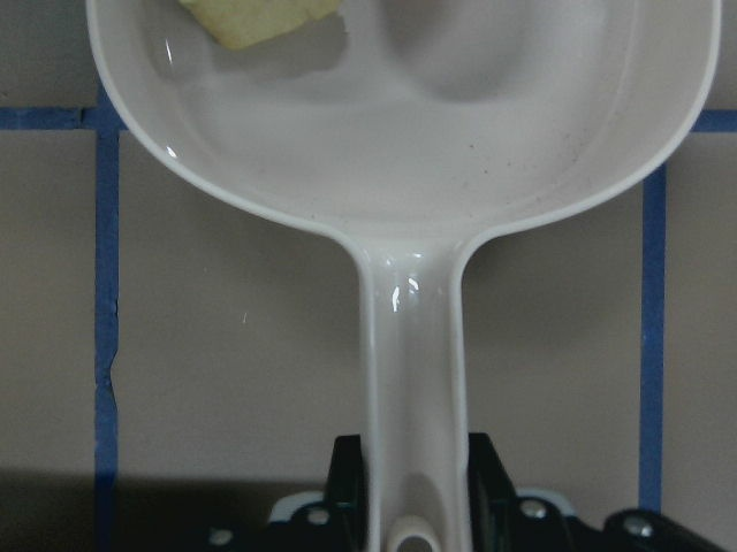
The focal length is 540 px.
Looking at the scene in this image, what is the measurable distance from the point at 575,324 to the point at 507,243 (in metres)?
0.047

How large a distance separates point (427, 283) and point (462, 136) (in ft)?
0.304

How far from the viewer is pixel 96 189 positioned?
9.22 inches

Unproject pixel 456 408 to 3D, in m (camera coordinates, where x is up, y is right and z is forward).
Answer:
(-0.037, 0.024, 0.149)

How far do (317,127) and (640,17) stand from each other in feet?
0.462

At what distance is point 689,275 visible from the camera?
0.236 metres

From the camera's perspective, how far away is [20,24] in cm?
23.4

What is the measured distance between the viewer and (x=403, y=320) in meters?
0.158

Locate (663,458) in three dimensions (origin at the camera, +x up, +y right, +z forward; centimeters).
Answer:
(-8.1, 13.0, 23.7)

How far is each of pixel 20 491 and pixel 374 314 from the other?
194mm

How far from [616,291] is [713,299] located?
4.3 centimetres

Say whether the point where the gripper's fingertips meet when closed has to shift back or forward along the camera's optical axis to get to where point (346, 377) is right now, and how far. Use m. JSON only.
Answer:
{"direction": "forward", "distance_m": 0.075}

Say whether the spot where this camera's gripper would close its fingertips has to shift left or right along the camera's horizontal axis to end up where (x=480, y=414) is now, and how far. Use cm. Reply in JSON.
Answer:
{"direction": "right", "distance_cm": 3.6}

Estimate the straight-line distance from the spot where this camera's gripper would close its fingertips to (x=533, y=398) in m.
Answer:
0.097

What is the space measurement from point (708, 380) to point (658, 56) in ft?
0.461

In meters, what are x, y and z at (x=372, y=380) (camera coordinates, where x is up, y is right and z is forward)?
(-0.030, 0.000, 0.153)

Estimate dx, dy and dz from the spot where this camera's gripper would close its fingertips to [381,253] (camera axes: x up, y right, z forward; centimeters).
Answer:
(6.5, -0.8, 0.5)

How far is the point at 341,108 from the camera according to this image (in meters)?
0.228

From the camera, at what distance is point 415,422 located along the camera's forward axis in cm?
15.2

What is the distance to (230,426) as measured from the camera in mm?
235

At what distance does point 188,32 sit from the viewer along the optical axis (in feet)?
0.738

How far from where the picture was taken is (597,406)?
0.774 ft
